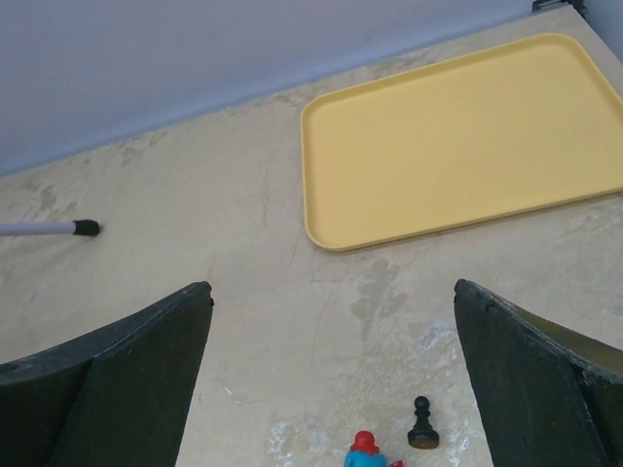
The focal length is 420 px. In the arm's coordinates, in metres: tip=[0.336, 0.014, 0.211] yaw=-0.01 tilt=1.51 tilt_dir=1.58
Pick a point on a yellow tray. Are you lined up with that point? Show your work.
Yellow tray: at (496, 133)
Spot straight below the gripper: (407, 444)
Offset right in the image ≈ 0.123 m
Offset up in the image ≈ 0.270 m
Image right, in the arm's axes = (cos(yaw), sin(yaw)) = (cos(-0.01), sin(-0.01)) = (1.000, -0.010)
Image up, in the arm's axes = (-sin(yaw), cos(yaw)) = (0.010, 1.000)
Move = offset right · image right + offset up · image up = 0.123 · (1.000, -0.010) + 0.270 · (0.010, 1.000) = (0.126, 0.269) m
Goal = tip + move = (0.336, 0.014) + (0.126, 0.269) = (0.462, 0.283) m
Length of the move = √(0.126² + 0.269²) = 0.297 m
Lined up (within 0.02 m)? 0.297 ≥ 0.02, so no
